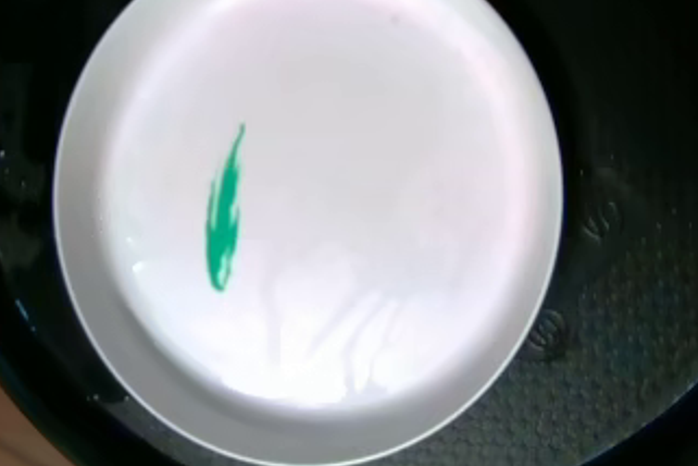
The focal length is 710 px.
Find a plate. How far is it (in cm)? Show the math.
Pixel: (305, 194)
Edge pixels: (122, 11), (493, 383)
Apparent size = √((493 - 122)² + (383 - 11)²) = 525 px
Actual size ≈ 18.5 cm
Distance from the camera = focal length · actual size / apparent size = 710 · 18.5 / 525 = 25.0 cm
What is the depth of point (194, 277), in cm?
27.3
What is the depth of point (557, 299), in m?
0.238
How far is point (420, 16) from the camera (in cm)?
23.8
